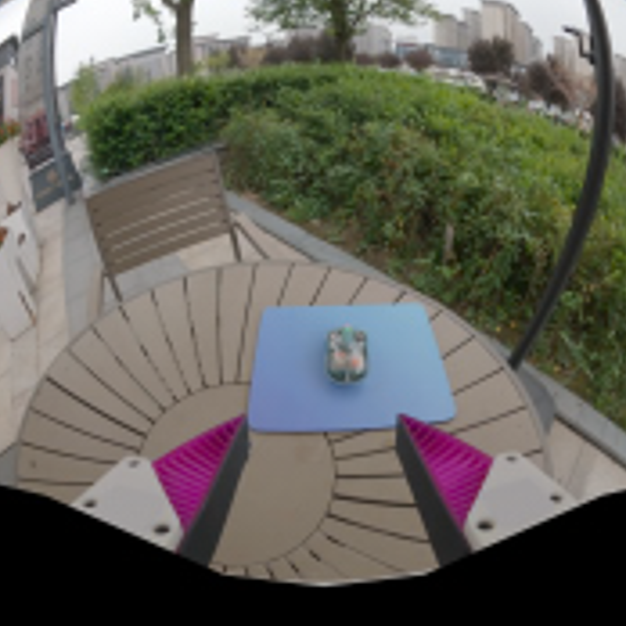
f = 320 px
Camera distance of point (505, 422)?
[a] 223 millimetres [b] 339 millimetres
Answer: [b] 339 millimetres
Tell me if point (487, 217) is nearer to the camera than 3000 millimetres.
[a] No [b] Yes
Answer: [b] Yes
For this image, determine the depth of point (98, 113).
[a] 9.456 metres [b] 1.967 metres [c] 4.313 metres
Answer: [b] 1.967 metres
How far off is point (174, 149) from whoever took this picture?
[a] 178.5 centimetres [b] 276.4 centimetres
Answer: [b] 276.4 centimetres
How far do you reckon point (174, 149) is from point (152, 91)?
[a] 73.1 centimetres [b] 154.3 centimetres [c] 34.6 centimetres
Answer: [a] 73.1 centimetres
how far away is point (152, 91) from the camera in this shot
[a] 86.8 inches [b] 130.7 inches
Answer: [a] 86.8 inches
